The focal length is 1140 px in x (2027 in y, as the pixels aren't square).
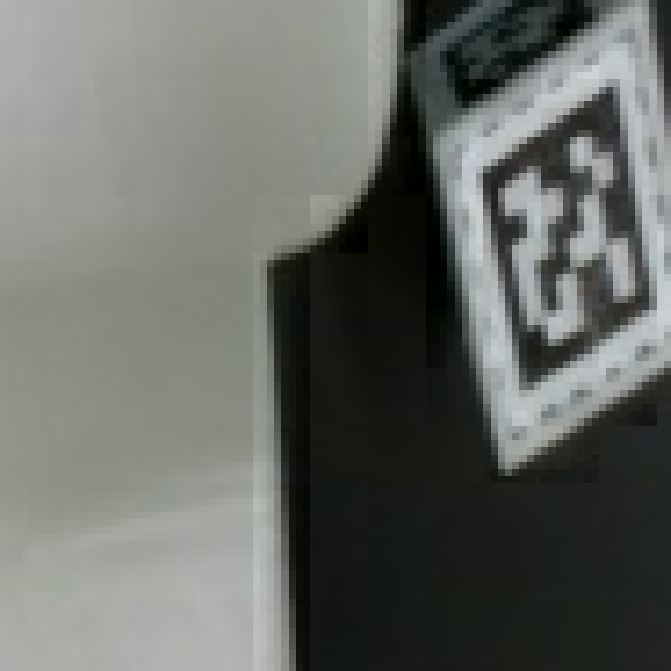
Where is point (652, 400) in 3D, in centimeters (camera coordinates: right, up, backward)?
(5.5, -0.6, -19.9)

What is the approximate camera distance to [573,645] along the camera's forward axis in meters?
0.207

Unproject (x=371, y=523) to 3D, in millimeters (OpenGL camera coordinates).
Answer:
(6, -19, -200)

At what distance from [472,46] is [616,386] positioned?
37 millimetres

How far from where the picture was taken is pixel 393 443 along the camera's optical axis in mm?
197

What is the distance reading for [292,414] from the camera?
19.5 centimetres

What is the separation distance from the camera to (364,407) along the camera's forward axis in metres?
0.196

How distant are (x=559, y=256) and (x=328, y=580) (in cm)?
6.1

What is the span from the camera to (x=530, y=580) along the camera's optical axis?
0.204 meters

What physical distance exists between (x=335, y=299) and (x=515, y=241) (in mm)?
41

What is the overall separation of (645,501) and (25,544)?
13.5cm

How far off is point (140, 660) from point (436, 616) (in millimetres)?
114

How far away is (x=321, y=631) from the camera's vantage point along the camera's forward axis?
0.203 metres

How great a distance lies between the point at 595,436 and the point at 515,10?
4.8 centimetres

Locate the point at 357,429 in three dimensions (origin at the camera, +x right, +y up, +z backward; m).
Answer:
(0.004, -0.009, -0.196)

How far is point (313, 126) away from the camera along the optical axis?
3.72 inches

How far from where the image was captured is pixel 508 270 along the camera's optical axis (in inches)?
6.32

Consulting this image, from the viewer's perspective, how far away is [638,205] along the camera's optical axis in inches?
6.31
